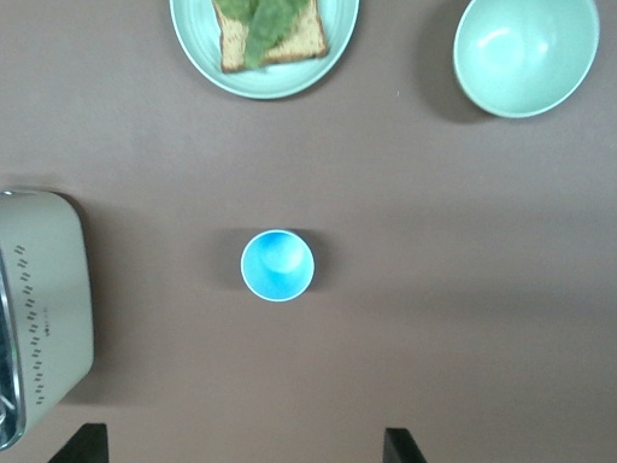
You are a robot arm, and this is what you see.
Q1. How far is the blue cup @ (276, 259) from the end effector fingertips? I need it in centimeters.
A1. 41.7 centimeters

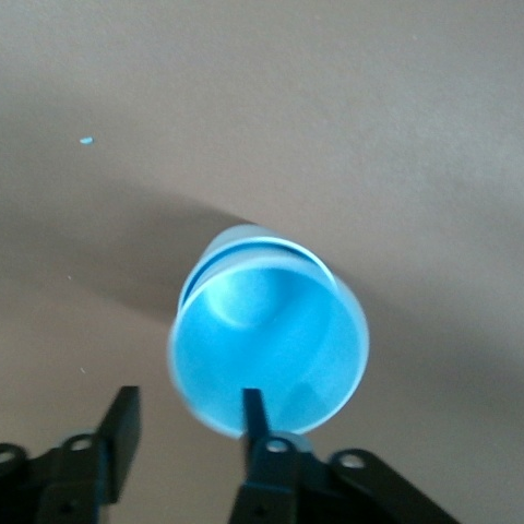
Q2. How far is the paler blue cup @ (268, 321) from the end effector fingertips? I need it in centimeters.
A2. 12.4 centimeters

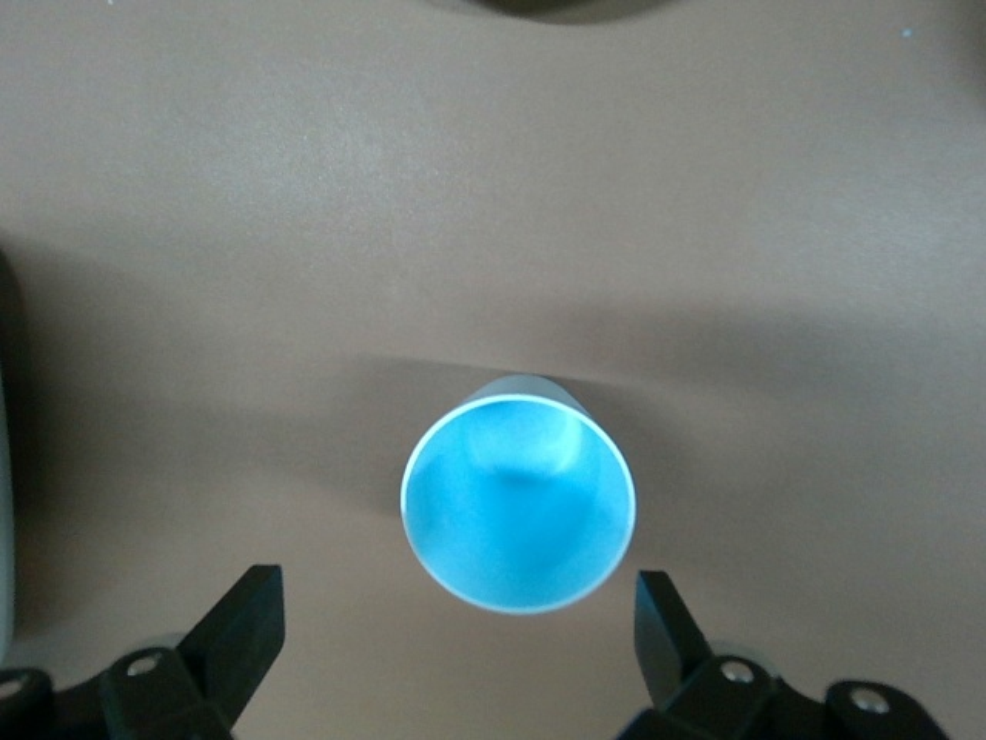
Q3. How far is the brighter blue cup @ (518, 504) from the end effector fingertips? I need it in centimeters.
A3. 10.9 centimeters

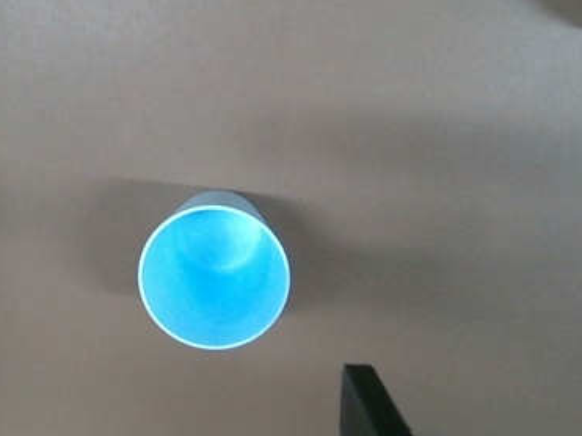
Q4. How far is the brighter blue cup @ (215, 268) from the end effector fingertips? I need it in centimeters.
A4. 23.0 centimeters

